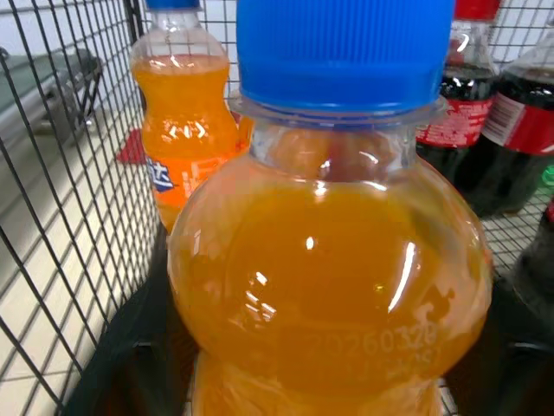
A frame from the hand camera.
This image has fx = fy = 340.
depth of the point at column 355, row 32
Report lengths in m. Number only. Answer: 0.056
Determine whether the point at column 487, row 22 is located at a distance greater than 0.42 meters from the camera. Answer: No.
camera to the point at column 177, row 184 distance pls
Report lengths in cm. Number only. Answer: 22.0
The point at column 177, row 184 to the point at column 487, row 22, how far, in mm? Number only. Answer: 224
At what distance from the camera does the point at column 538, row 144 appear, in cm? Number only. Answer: 24.3
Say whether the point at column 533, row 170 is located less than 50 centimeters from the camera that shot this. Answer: Yes.
